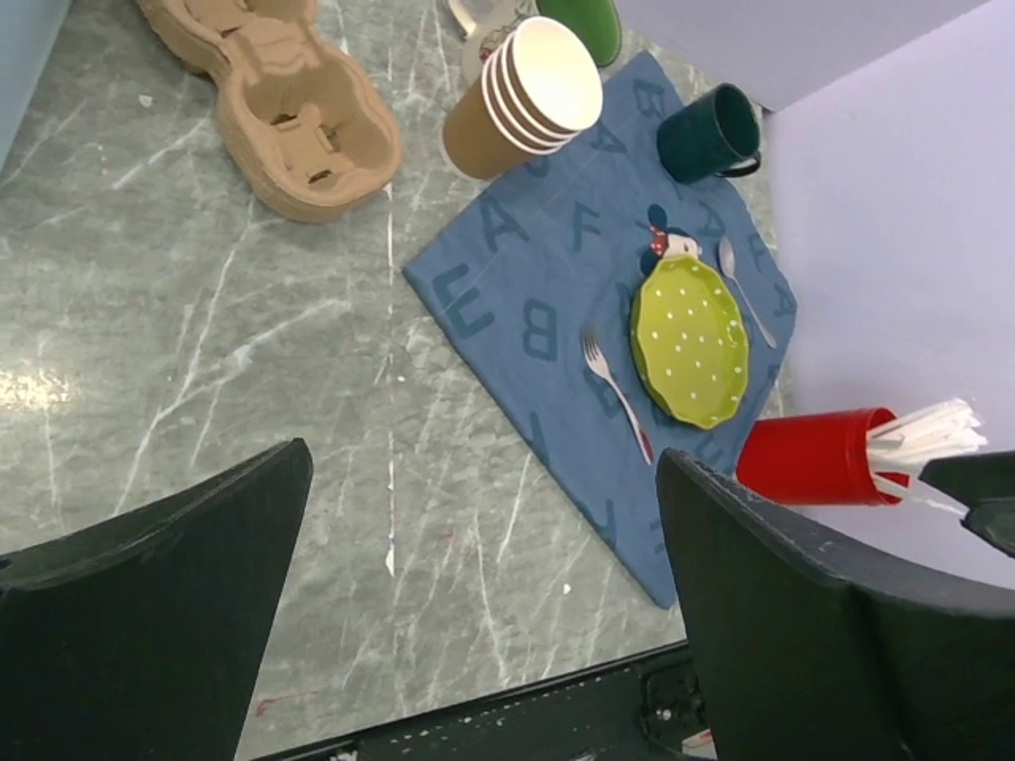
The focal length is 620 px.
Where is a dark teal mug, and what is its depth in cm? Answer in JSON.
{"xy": [714, 133], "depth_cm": 67.7}
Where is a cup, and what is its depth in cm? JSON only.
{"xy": [801, 460], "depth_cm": 67.6}
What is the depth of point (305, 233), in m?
0.463
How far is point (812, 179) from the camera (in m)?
0.879
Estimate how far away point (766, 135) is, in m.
0.937
